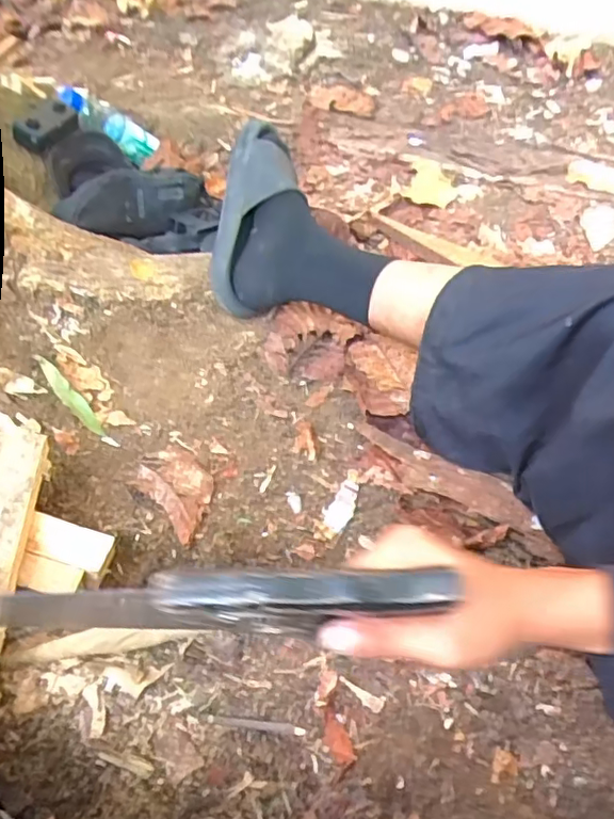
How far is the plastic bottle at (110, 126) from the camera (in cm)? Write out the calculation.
Opposite edges: (57, 88), (153, 154)
Real size ~ 20.2 cm
Apparent size = sqrt((153 - 57)**2 + (154 - 88)**2) = 116 px
Focal length ~ 620 px
Depth = focal length * real size / apparent size = 620 * 20.2 / 116 = 108.0 cm
